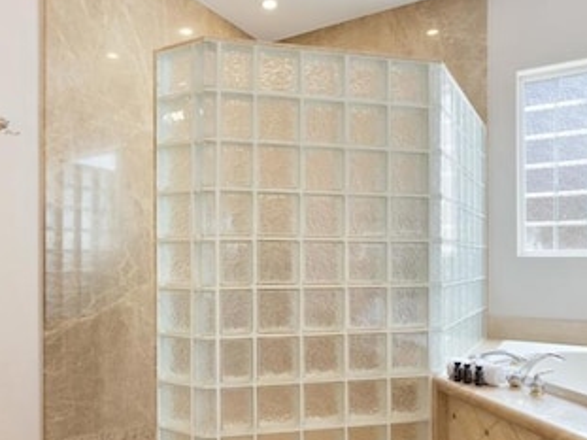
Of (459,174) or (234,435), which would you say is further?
(459,174)

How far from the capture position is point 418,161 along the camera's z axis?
2.09 m

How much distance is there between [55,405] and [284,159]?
1712mm

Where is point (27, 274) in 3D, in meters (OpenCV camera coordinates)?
(-1.32, 0.28, 2.21)

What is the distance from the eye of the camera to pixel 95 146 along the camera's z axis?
8.59ft

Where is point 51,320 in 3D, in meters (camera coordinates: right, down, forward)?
(-1.25, 0.52, 2.29)

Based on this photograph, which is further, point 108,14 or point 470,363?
point 108,14

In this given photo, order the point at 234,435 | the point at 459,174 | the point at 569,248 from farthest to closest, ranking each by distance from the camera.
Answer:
the point at 569,248 → the point at 459,174 → the point at 234,435

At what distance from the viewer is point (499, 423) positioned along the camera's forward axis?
5.80 ft

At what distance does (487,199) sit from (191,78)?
212 cm

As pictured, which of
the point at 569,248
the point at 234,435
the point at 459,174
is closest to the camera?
the point at 234,435

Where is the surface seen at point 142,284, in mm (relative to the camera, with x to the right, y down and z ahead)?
(-972, 415, 2883)

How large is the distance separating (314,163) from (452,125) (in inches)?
30.3

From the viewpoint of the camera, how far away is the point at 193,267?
1.80 meters

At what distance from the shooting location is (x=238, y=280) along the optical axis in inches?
72.1

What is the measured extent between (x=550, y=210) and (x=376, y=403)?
73.3 inches

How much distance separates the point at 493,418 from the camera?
1.79 m

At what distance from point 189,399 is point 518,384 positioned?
52.7 inches

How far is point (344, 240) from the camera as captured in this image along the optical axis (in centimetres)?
196

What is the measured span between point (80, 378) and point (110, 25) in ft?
6.61

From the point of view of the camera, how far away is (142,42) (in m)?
2.97

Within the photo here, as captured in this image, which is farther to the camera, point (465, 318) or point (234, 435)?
point (465, 318)

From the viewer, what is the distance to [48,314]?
2.28 metres
